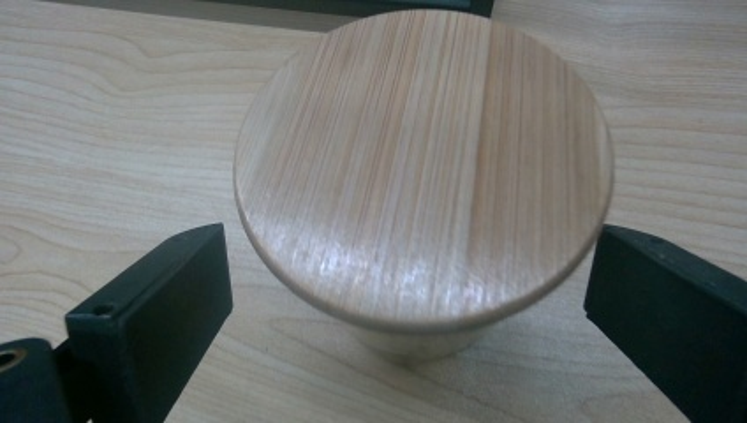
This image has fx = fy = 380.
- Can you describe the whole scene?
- A round object with a smooth, striped wooden top stands on a light wood-grain surface. Two dark gripper fingers are on either side of it, and part of a dark object shows at the top edge.
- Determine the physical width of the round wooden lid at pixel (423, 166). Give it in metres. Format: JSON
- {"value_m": 0.06}
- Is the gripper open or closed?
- Open
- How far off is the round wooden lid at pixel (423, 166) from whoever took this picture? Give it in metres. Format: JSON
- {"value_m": 0.07}
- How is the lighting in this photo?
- Rather dim, with some glare
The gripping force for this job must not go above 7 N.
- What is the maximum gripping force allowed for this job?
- The maximum gripping force allowed is 7 N.
